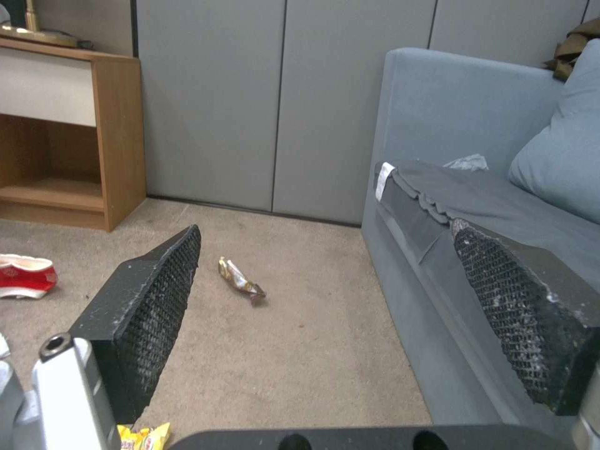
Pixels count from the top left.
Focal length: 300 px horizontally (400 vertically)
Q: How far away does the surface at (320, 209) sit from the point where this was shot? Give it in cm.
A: 132.0
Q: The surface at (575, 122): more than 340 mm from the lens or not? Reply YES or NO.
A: YES
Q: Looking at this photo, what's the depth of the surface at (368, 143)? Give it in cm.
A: 118.6
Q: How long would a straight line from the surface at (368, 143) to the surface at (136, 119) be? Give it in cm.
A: 87.2
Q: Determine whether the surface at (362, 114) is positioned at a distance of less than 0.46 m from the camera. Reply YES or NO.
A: NO
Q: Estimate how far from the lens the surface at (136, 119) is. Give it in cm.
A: 111.8
